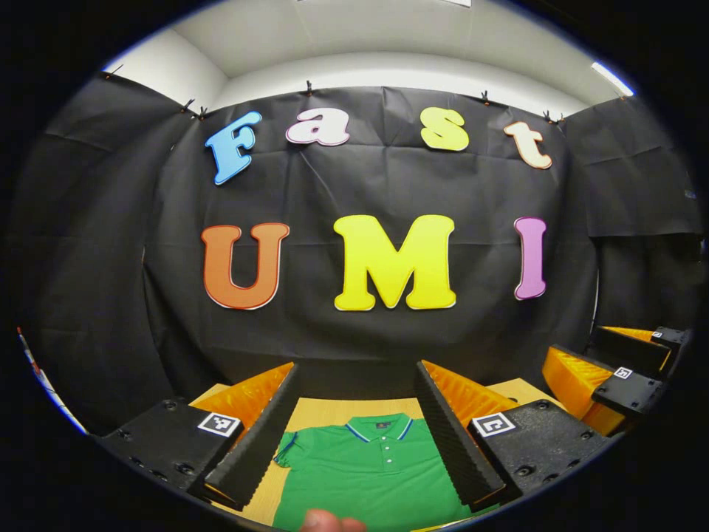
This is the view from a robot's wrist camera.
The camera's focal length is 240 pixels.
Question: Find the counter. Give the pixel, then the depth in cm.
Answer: column 329, row 408, 33.6cm

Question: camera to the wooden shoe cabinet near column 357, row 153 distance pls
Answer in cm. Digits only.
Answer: No wooden shoe cabinet in this image.

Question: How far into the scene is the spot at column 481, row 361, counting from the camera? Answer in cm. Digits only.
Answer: 37.8

